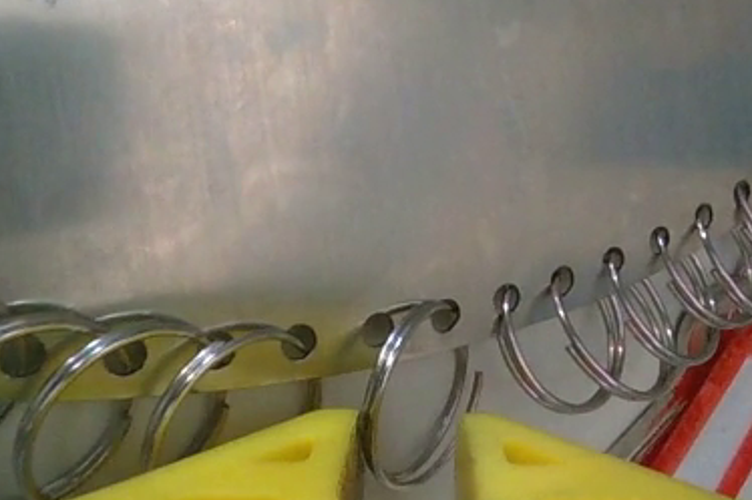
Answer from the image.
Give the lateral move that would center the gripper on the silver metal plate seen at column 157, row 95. Left: 2.6 cm
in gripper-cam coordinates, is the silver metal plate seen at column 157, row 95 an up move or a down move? Up
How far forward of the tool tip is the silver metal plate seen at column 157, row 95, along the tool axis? Around 0.7 cm
